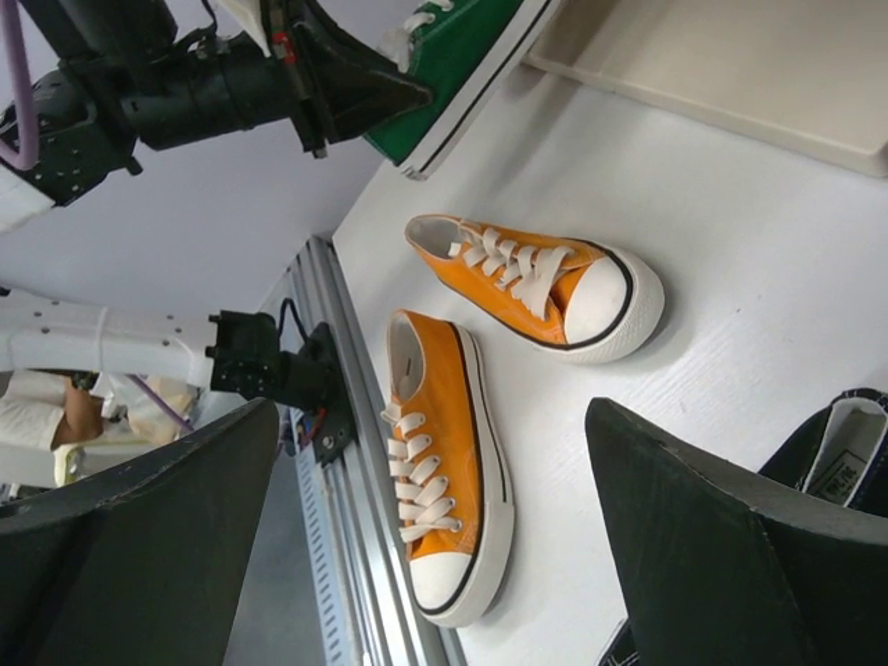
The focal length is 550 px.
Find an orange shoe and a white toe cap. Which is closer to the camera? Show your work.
Orange shoe: pixel (446, 457), depth ≈ 41.3 cm
White toe cap: pixel (600, 294), depth ≈ 35.0 cm
Comparison: 35.0 < 41.3
Answer: white toe cap
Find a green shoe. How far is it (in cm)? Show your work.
Location: (458, 47)
Opposite edges: (402, 26), (491, 94)
Span in pixels = √((491 - 402)² + (94 - 26)²) = 112 px
Actual span ≈ 8.3 cm
Depth = focal length × actual span / span in pixels = 550 × 8.3 / 112 = 40.8 cm
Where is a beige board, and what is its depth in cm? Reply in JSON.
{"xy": [784, 72], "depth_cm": 32.0}
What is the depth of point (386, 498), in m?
0.525
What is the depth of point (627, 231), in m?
0.404
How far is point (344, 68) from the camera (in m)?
0.369
